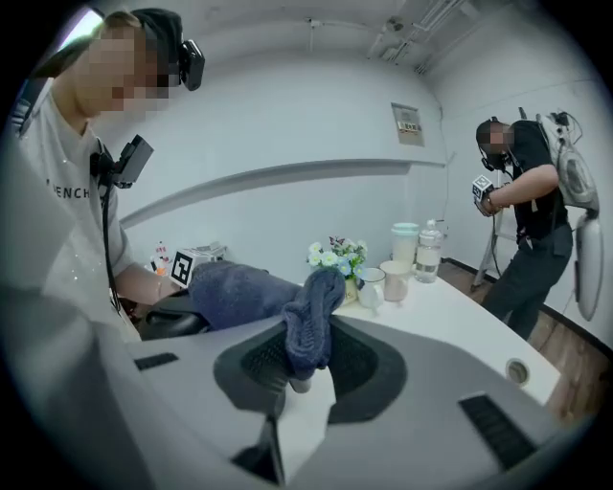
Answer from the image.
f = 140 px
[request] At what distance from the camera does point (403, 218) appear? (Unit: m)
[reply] around 1.72 m
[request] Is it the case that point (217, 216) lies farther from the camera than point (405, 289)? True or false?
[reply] true
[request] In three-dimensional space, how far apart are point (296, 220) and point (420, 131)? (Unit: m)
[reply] around 2.04 m
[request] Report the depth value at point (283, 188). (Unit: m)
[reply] around 1.54 m
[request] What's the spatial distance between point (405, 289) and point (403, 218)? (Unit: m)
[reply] around 1.74 m
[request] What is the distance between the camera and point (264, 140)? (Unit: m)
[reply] around 1.27 m
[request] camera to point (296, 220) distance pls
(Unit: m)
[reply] around 1.63 m
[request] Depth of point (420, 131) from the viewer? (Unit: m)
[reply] around 1.34 m
